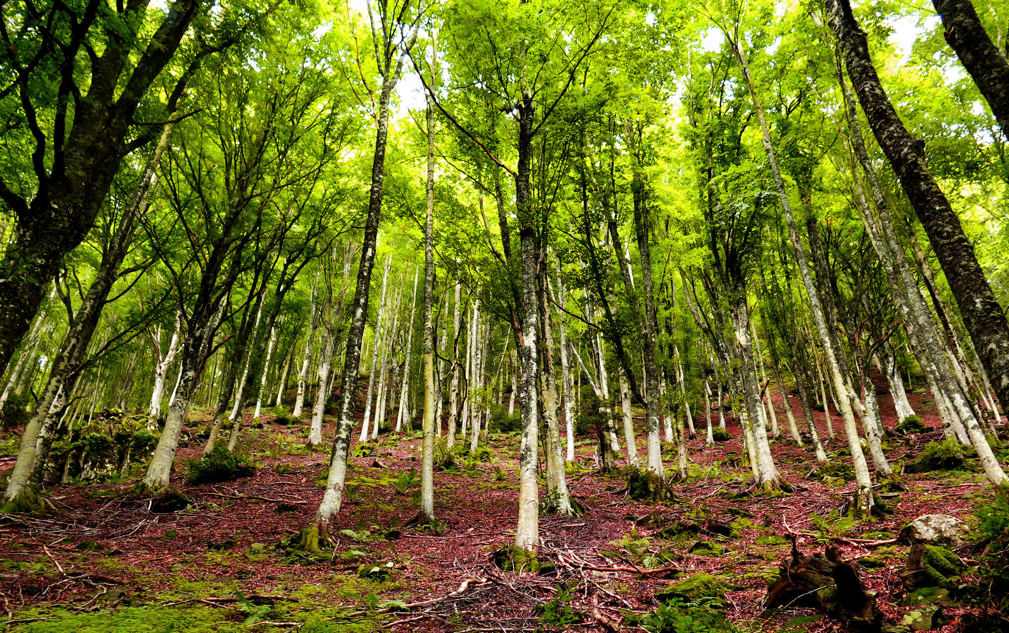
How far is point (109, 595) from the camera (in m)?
4.355
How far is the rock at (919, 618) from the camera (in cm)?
316.0
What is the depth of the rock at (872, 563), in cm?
467.2
